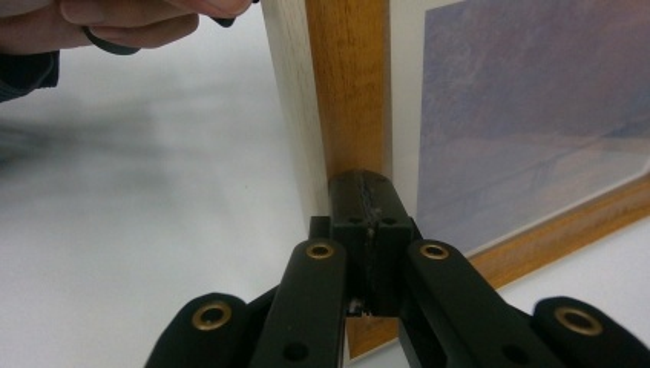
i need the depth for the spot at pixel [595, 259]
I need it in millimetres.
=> approximately 210 millimetres
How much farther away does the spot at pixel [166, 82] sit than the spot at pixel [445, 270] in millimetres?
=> approximately 202 millimetres
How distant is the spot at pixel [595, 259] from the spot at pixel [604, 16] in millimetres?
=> approximately 160 millimetres
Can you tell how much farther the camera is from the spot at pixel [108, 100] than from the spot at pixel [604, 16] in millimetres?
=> approximately 138 millimetres
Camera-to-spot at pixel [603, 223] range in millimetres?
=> approximately 212 millimetres
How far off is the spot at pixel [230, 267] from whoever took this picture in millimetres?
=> approximately 194 millimetres
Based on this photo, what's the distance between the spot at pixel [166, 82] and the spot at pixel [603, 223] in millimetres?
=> approximately 329 millimetres
